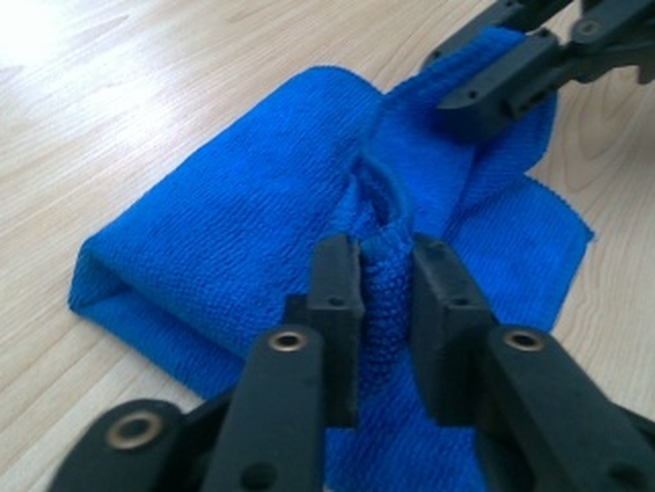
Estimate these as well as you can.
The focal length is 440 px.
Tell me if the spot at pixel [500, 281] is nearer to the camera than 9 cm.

No.

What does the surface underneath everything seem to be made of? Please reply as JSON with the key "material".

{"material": "wood or a wood-look laminate"}

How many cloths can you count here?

There is one cloth.

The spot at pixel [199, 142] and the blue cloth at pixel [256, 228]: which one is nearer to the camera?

That would be the blue cloth at pixel [256, 228].

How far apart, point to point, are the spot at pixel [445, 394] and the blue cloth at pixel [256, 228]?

Approximately 9.1 cm.

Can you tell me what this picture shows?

Two black robotic grippers are holding a folded blue cloth on a light wood-grain surface.

